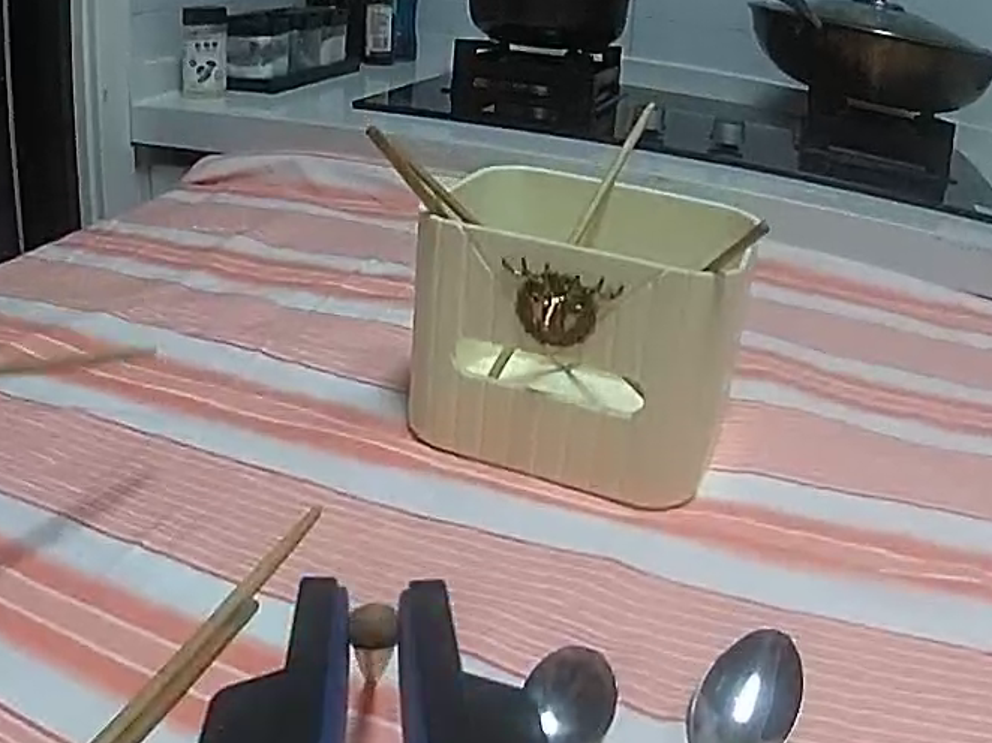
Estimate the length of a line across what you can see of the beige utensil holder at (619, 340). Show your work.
Actual span ≈ 15.9 cm
Edges: (415, 304), (733, 364)
Span in pixels = √((733 − 415)² + (364 − 304)²) = 324 px
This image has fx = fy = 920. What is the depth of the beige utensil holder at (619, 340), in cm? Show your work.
Depth = focal length × actual span / span in pixels = 920 × 15.9 / 324 = 45.1 cm
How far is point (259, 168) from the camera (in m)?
0.934
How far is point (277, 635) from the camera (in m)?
0.353
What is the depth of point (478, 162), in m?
0.886
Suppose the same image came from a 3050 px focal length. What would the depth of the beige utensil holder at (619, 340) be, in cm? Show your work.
Depth = focal length × actual span / span in pixels = 3050 × 15.9 / 324 = 149.7 cm
